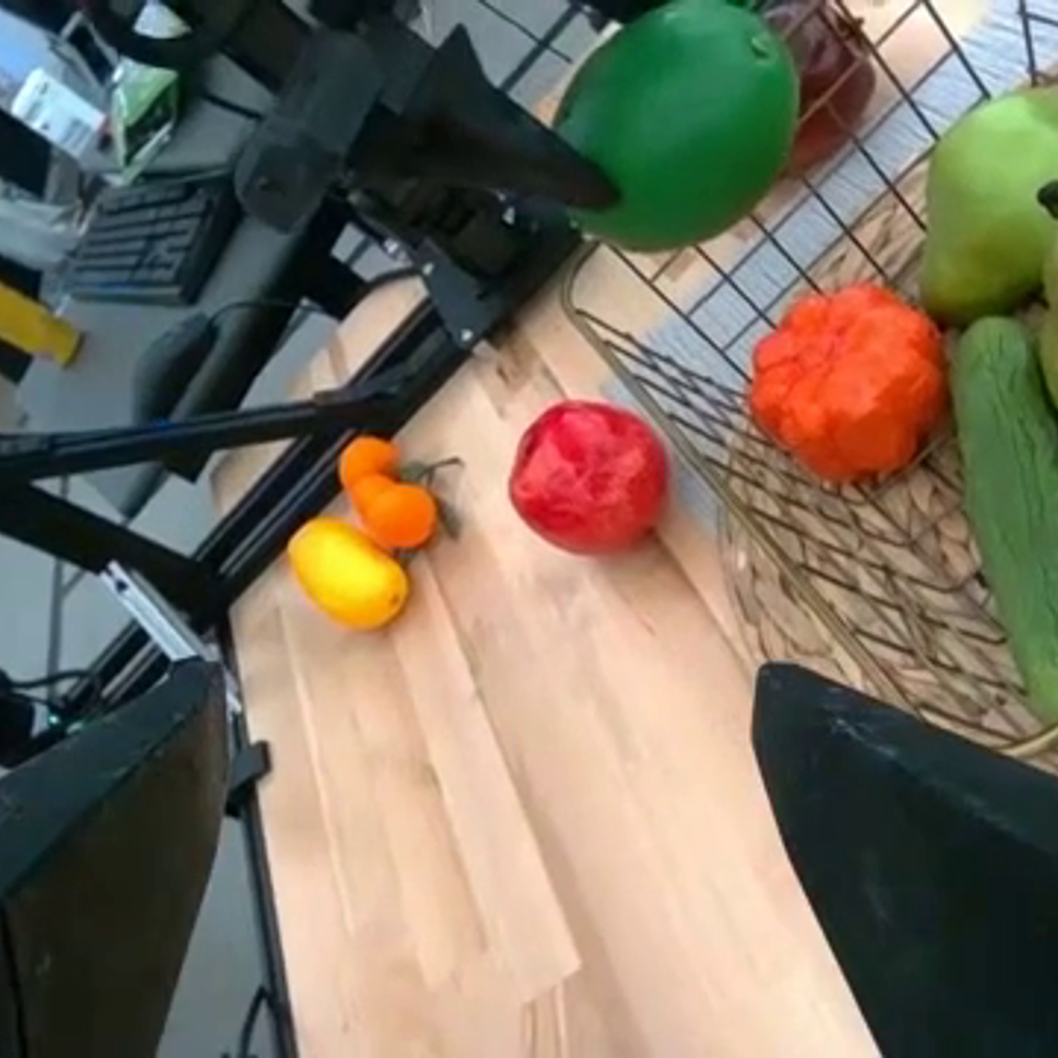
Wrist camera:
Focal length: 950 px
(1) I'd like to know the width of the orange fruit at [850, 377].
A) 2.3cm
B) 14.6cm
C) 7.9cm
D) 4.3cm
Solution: C)
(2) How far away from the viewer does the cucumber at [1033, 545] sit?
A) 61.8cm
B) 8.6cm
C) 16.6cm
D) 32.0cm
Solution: D)
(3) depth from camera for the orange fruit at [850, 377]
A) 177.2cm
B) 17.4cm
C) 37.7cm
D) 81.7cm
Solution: C)
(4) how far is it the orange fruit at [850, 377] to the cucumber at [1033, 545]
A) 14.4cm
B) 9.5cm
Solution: B)
